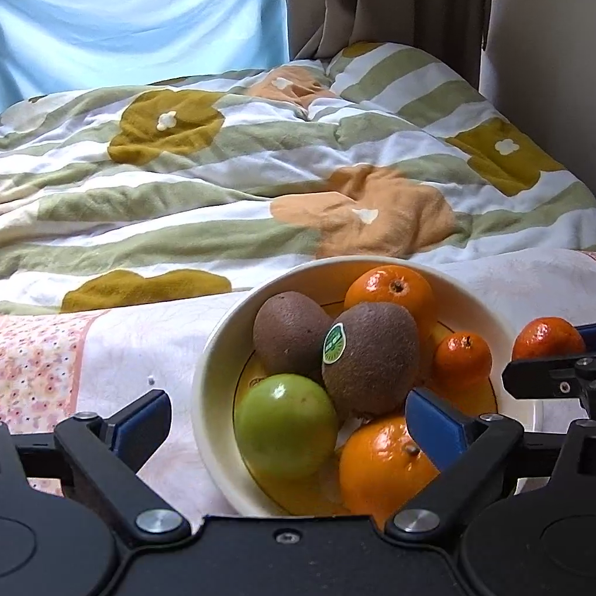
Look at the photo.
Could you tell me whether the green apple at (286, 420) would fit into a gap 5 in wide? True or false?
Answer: True
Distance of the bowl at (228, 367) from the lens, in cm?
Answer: 26.3 cm
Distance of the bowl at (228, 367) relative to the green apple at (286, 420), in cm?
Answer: 7.4 cm
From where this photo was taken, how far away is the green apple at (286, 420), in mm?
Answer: 201 mm
